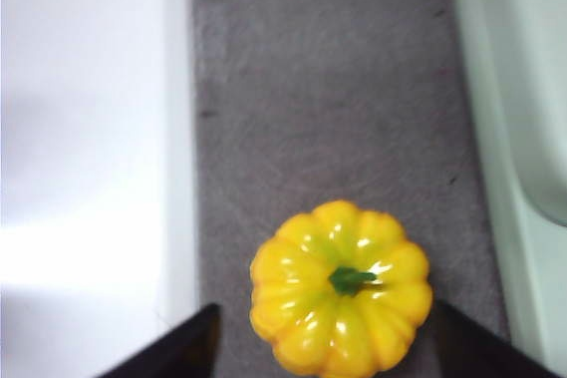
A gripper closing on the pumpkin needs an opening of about 2.9 inches.
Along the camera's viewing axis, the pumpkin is 7.2 inches out.
